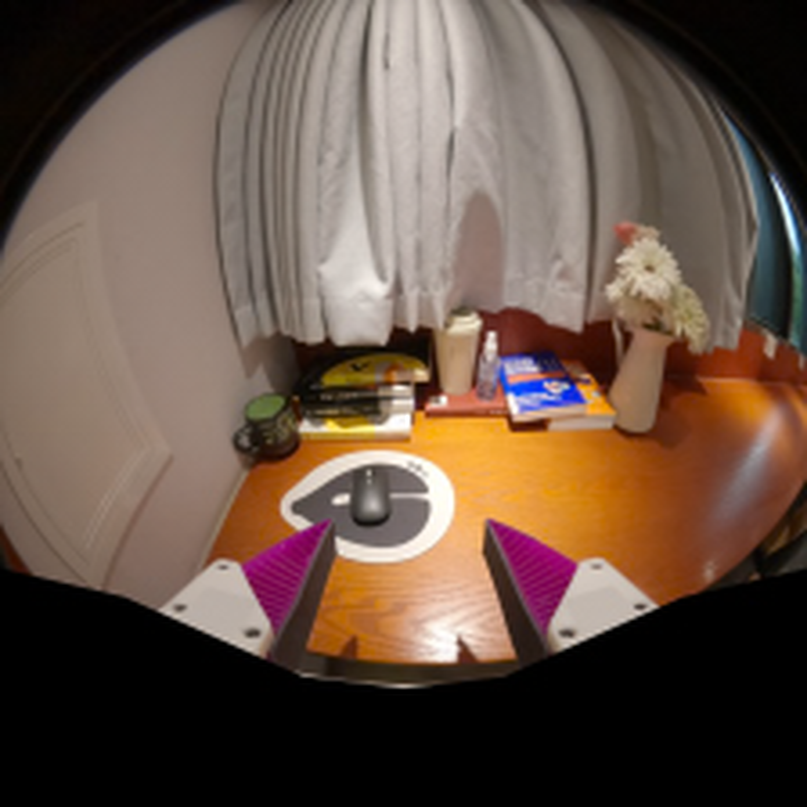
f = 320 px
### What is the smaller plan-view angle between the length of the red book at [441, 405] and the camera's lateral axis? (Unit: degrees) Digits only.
5

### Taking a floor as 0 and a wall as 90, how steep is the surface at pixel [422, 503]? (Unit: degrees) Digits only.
1

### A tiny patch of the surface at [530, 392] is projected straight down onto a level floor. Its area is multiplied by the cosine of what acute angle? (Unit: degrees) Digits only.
7

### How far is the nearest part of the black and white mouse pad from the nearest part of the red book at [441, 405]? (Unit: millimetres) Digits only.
110

